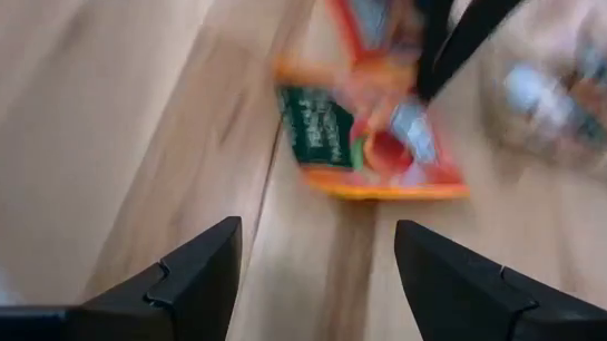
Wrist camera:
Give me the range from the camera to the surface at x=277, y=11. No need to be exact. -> 163 millimeters.
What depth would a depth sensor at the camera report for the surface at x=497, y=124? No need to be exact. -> 178 millimeters.
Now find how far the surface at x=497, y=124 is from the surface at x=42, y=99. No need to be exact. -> 191 millimeters.
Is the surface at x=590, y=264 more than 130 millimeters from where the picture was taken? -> Yes.
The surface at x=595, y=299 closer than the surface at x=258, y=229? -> No.
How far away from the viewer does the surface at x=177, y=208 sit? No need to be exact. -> 115 millimeters.
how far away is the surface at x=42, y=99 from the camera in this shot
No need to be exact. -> 115 millimeters.
